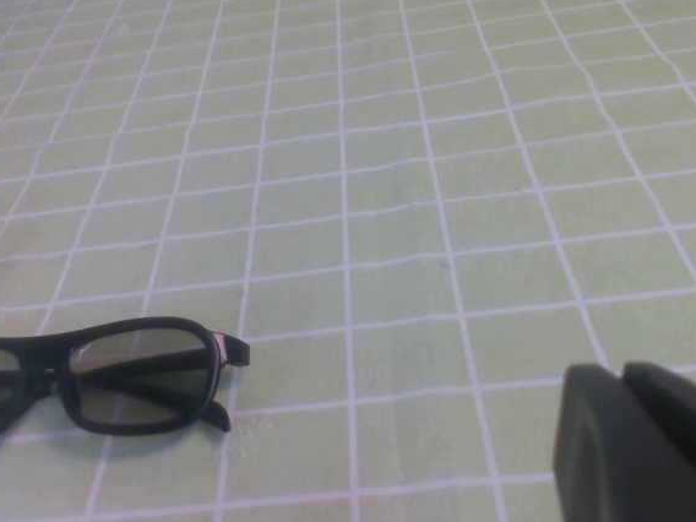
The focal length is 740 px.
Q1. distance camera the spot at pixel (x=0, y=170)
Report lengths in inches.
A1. 20 in or so.

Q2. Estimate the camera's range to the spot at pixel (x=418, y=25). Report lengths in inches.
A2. Around 23 in.

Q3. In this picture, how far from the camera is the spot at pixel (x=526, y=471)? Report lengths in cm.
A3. I'd say 27 cm.

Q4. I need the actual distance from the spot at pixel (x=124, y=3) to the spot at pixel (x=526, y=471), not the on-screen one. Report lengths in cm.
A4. 61 cm or so.

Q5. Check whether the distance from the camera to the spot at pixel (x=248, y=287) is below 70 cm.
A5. yes

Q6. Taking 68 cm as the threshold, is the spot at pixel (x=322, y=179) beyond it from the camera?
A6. no

